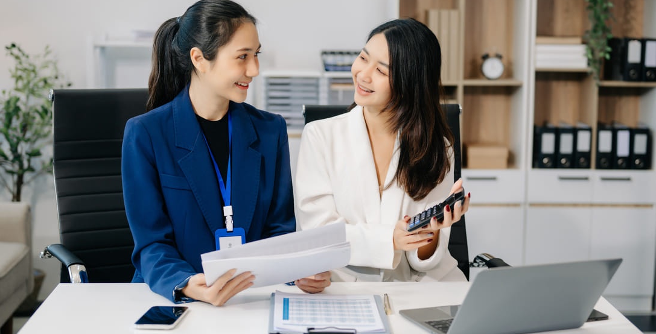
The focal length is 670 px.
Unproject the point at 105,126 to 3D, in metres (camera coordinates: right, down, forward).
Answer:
(-0.69, -0.13, 2.09)

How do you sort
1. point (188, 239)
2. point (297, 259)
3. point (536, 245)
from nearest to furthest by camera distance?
point (297, 259)
point (188, 239)
point (536, 245)

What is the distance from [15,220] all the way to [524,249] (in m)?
2.49

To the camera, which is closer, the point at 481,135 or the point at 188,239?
the point at 188,239

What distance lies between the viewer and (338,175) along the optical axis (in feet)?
6.18

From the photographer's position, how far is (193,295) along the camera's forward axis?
1413 mm

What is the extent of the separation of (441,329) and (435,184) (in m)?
0.67

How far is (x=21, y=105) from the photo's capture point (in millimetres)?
3553

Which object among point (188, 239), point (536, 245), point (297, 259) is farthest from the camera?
point (536, 245)

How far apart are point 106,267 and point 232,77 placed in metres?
0.84

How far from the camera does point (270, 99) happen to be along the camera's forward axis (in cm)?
342

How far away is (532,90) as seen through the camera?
342 cm

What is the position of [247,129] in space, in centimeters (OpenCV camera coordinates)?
(-22, -10, 181)

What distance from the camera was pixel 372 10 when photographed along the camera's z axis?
367 cm

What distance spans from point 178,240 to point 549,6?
8.96ft

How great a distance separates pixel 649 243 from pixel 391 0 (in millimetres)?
1844

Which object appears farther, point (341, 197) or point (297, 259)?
point (341, 197)

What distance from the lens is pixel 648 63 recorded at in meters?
3.39

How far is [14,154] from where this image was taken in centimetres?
334

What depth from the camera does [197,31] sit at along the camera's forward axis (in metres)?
1.74

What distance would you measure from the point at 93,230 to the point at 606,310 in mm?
1504

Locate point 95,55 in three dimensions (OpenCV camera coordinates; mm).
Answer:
(-1192, -571, 3431)

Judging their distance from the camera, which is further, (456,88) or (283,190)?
(456,88)
